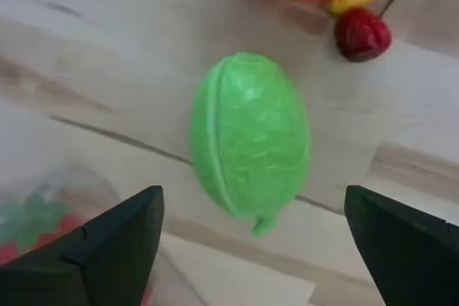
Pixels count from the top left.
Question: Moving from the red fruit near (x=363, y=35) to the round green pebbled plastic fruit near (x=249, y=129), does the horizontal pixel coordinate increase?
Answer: No

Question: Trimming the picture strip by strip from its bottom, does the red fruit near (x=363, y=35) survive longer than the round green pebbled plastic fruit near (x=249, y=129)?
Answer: Yes

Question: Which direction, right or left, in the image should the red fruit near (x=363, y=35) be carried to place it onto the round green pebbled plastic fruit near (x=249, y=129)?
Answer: Left

